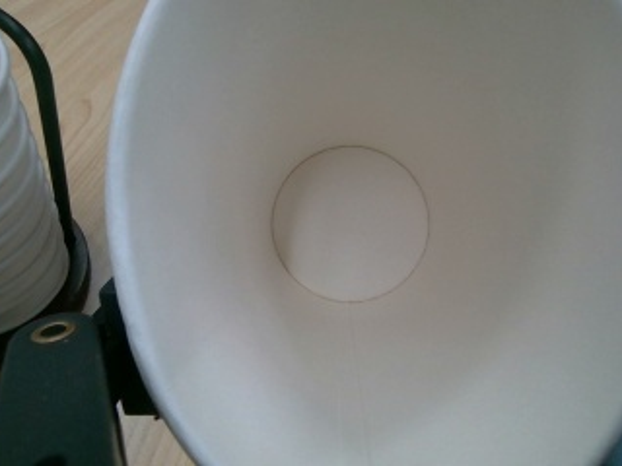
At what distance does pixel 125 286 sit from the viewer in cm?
6.7

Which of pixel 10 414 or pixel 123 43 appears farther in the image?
pixel 123 43

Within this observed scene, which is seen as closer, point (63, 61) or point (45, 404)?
point (45, 404)

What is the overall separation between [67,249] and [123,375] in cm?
19.0

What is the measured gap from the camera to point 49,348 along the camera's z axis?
2.52 inches

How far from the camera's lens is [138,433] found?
0.197 metres

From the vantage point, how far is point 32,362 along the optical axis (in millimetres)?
61

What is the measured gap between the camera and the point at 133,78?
6.8 cm

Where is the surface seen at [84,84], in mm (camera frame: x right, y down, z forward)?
(-177, -116, 332)

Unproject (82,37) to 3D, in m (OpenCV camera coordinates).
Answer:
(-0.198, -0.169, 0.368)

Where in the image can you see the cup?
(356, 224)

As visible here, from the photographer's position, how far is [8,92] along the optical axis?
145 mm

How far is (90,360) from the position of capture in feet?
0.204

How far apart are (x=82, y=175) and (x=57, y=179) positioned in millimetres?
85

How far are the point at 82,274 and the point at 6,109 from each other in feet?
0.349

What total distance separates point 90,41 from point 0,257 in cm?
27.3

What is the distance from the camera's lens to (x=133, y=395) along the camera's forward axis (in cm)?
7.2

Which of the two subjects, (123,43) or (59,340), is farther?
(123,43)
